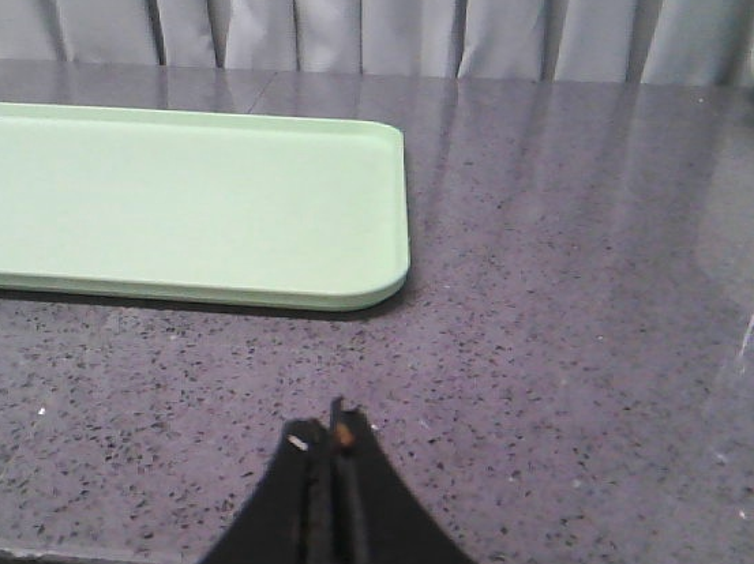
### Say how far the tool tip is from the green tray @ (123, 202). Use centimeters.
Approx. 30.7 cm.

